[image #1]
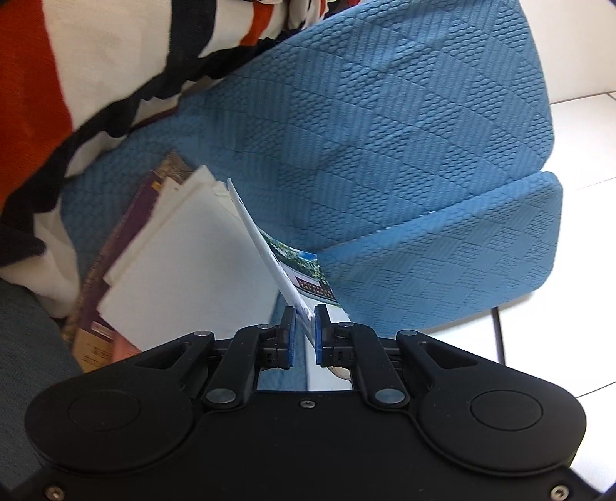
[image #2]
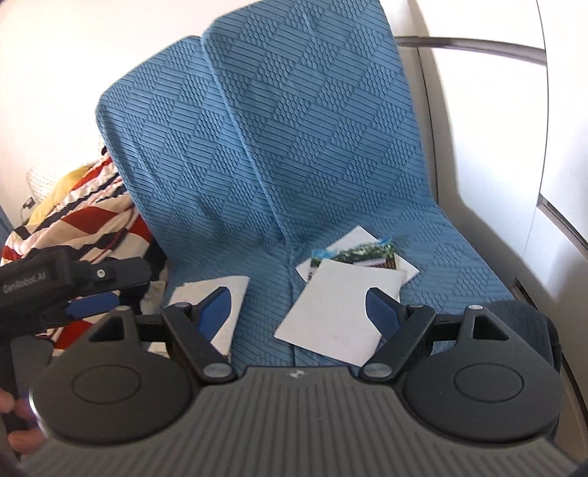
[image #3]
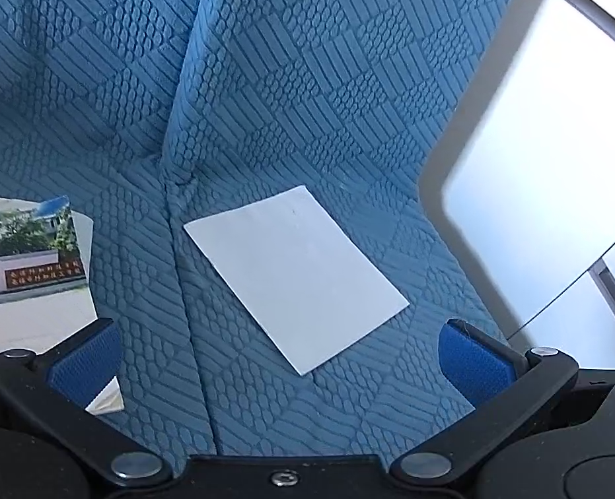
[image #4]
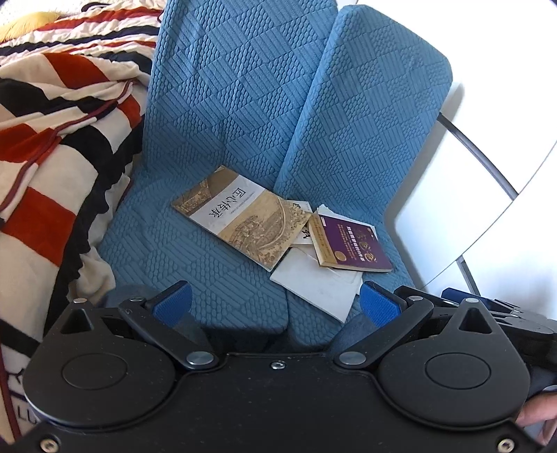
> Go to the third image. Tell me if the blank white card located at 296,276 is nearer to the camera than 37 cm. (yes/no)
no
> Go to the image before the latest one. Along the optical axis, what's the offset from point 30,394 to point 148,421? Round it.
approximately 27 cm
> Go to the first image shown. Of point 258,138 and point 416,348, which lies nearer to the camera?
point 416,348
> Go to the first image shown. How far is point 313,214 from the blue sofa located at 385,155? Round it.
approximately 17 cm
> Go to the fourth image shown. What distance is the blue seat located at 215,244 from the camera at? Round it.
approximately 51 cm
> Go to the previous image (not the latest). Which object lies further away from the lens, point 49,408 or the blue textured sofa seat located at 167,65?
the blue textured sofa seat located at 167,65
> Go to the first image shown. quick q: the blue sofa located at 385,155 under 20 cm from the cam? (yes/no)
no
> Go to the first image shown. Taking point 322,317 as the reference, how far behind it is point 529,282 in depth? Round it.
approximately 41 cm
